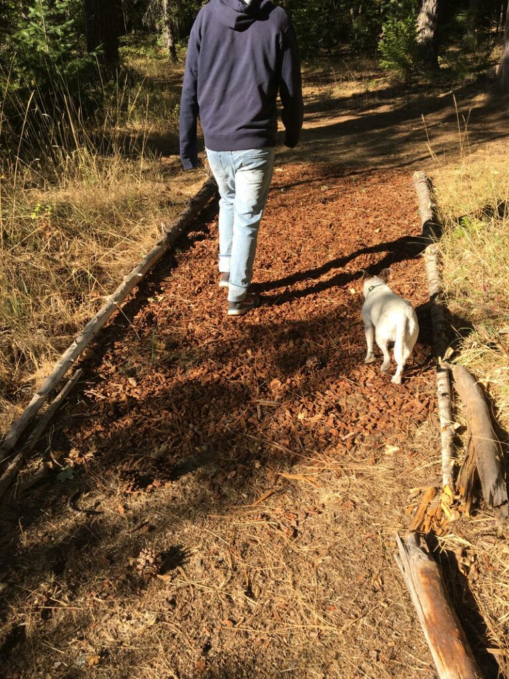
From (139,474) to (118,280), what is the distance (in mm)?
2454

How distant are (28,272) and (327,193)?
411 cm

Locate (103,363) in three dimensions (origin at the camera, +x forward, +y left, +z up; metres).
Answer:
(3.88, 1.17, -0.18)

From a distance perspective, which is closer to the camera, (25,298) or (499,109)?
(25,298)

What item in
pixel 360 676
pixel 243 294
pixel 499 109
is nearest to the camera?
pixel 360 676

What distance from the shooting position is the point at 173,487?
9.59 feet

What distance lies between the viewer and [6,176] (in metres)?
6.31

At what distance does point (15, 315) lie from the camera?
4105 mm

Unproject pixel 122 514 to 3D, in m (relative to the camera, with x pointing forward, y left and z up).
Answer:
(2.77, 0.73, -0.97)

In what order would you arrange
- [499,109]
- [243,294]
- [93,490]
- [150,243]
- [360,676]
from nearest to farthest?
[360,676] → [93,490] → [243,294] → [150,243] → [499,109]

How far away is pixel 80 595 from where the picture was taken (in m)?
2.38

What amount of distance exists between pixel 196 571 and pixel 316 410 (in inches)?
53.1

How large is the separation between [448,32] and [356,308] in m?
18.5

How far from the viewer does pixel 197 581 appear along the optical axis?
2.45 metres

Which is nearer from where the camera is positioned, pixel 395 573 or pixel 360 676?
pixel 360 676

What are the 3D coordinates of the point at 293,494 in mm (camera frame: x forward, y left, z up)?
(2877, -226, -892)

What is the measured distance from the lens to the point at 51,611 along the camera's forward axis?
7.63ft

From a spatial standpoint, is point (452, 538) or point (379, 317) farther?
point (379, 317)

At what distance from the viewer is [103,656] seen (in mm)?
2152

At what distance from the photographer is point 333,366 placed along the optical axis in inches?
148

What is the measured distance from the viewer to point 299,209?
6516mm

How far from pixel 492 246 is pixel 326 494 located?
2.91 metres

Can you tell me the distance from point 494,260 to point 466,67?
11364 mm
